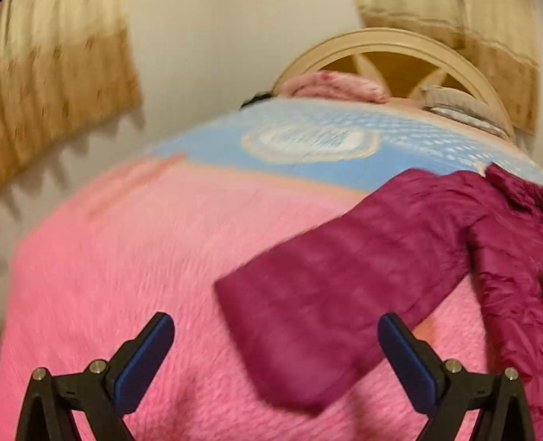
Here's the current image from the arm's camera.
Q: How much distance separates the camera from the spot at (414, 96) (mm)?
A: 1319 mm
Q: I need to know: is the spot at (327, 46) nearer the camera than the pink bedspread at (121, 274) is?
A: No
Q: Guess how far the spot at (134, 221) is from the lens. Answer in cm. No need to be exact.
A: 30 cm
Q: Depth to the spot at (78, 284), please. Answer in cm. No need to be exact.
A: 21 cm
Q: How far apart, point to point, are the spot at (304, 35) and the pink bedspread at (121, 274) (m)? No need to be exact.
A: 1.94 m
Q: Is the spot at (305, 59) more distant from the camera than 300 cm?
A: No
